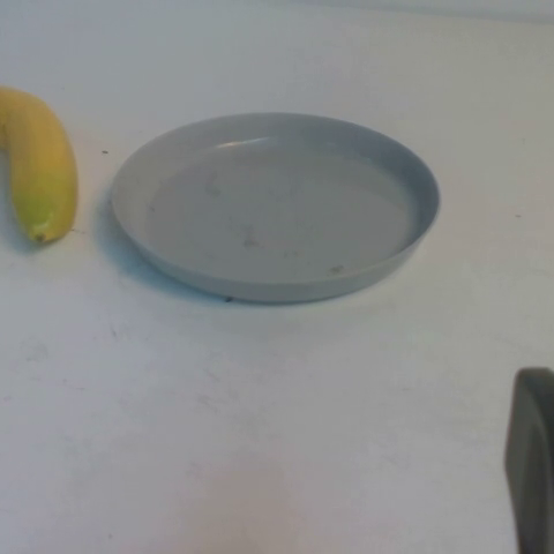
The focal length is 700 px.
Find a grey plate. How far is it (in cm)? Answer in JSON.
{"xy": [276, 202], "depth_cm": 43.3}
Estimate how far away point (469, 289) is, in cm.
37.9
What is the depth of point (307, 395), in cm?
31.5
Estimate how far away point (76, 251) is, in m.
0.394
